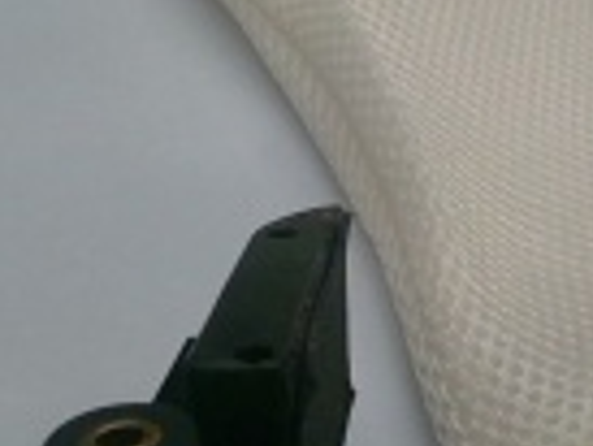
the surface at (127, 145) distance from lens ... 8.9 inches
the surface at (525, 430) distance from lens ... 7.2 inches
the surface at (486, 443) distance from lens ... 7.1 inches
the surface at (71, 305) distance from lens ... 7.7 inches
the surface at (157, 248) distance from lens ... 8.2 inches
